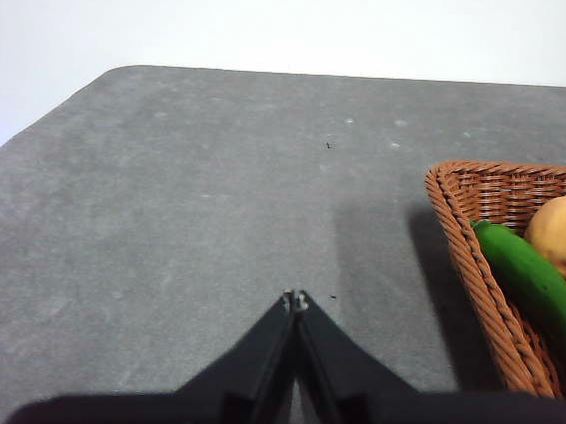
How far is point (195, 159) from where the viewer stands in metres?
0.463

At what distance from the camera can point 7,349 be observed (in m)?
0.257

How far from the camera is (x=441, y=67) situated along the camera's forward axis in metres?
0.720

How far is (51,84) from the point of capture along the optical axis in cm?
75.3

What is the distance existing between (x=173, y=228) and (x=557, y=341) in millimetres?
269

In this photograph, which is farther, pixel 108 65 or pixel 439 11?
pixel 108 65

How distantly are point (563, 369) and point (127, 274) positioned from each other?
26.9 cm

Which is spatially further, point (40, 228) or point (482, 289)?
point (40, 228)

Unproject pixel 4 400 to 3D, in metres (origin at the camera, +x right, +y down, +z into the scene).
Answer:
(-0.140, 0.095, 0.231)

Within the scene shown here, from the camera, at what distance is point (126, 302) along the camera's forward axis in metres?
0.291

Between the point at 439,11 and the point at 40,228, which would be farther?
the point at 439,11

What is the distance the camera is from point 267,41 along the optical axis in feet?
2.321

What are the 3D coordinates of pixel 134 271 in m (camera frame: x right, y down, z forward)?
(-0.103, 0.041, 0.317)

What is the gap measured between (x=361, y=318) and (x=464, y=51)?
0.577m

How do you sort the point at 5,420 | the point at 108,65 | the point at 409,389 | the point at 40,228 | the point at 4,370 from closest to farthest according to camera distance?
the point at 409,389 → the point at 5,420 → the point at 4,370 → the point at 40,228 → the point at 108,65

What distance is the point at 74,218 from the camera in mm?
367

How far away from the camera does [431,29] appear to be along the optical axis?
69.0cm

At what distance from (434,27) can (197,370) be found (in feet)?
2.091

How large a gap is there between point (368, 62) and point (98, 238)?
531 mm

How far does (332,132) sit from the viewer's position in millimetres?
535

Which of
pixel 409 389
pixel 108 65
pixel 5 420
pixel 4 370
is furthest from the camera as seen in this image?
pixel 108 65

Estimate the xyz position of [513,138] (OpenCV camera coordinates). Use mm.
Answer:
(278, -88, 541)

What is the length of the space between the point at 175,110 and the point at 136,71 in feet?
0.630
